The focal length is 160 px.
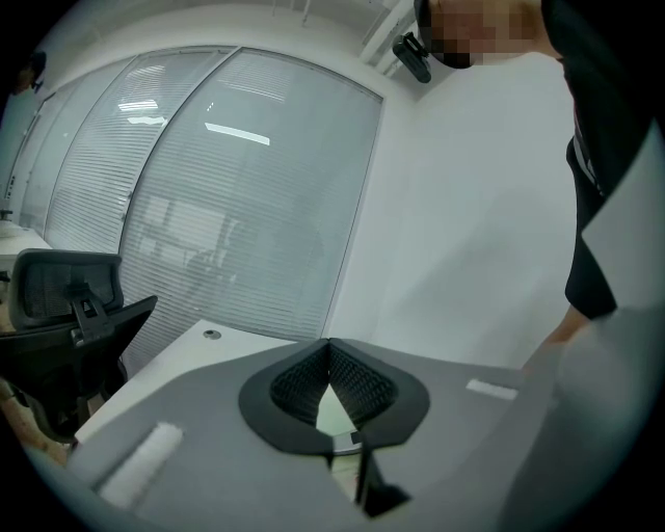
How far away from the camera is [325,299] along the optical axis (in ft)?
2.452

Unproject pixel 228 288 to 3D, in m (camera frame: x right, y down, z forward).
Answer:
(-0.430, 0.090, 0.581)

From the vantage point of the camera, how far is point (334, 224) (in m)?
0.739

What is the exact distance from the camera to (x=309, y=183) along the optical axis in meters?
0.677

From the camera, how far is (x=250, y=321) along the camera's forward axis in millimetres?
614

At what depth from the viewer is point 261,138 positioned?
1.879 feet

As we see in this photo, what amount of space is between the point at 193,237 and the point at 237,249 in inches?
7.74

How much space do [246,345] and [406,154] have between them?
3.891 ft

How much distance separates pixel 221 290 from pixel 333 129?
98.3cm

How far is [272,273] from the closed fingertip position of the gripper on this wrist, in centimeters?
59.7

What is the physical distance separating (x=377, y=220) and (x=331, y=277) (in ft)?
1.235

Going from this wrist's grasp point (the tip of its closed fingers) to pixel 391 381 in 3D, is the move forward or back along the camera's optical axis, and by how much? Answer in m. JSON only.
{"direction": "back", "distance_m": 0.051}

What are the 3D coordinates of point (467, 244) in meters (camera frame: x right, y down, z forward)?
(0.473, -0.077, 0.443)

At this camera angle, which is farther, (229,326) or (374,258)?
(374,258)

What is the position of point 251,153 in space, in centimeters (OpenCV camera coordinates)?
(-35.6, -51.0, 56.7)

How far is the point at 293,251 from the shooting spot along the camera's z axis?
0.675 m

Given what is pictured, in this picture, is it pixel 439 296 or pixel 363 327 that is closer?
pixel 439 296

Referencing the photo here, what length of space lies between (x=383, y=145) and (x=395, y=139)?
0.388 feet

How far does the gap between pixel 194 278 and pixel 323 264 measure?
569 millimetres

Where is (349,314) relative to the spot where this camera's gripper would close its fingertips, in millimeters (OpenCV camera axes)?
(83, 184, 647)

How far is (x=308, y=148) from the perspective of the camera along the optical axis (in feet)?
2.166

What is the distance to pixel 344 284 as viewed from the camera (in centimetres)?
79.2

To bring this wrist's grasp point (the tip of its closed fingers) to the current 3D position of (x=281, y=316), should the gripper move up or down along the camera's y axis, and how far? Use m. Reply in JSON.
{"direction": "down", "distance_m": 0.170}

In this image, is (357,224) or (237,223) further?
(357,224)

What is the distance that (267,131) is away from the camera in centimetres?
57.8
